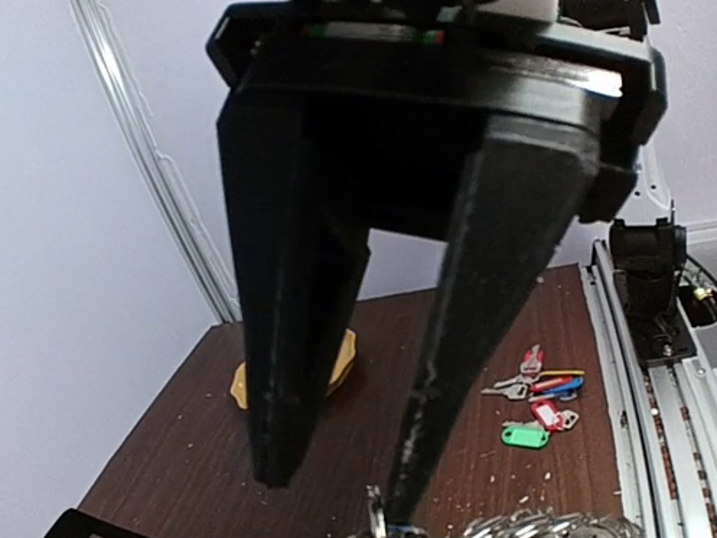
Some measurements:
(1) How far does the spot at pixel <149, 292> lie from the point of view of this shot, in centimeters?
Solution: 83.2
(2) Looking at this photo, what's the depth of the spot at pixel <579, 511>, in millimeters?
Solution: 345
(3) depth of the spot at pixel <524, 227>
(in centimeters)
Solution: 7.8
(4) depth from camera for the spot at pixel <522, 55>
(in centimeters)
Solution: 8.3
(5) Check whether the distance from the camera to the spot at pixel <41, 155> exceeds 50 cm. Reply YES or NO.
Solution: YES.
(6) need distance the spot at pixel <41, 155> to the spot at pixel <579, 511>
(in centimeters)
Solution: 85.5
